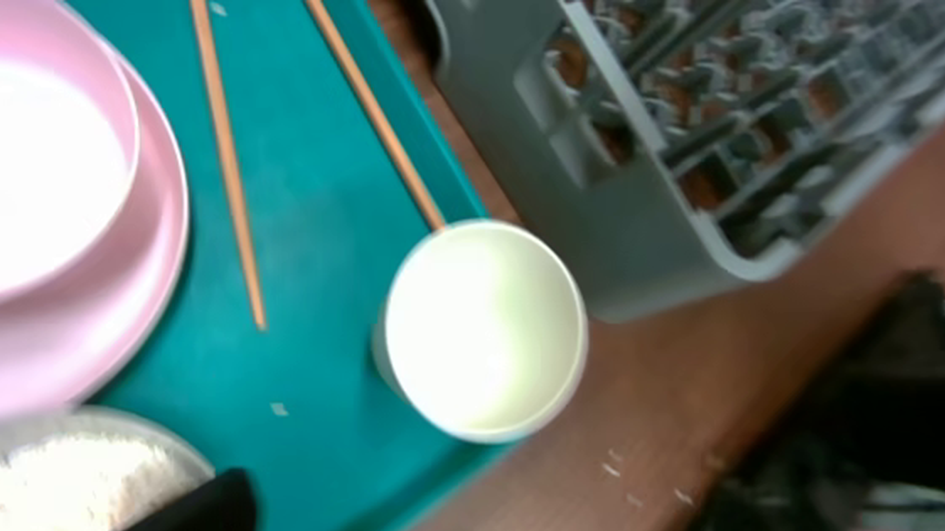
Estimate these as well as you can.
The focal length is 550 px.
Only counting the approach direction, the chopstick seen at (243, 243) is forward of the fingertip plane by sixteen centimetres.
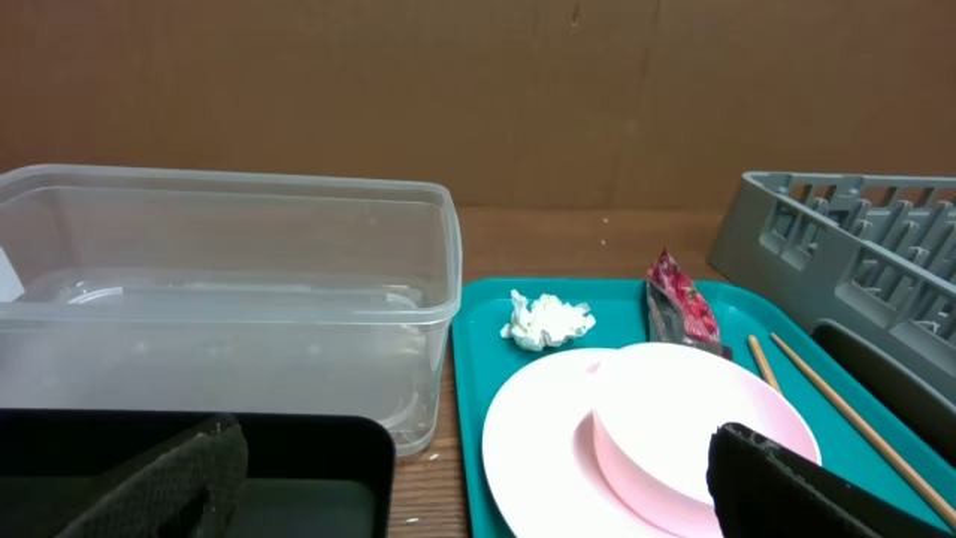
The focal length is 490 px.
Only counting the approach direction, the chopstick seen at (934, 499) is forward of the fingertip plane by thirteen centimetres.
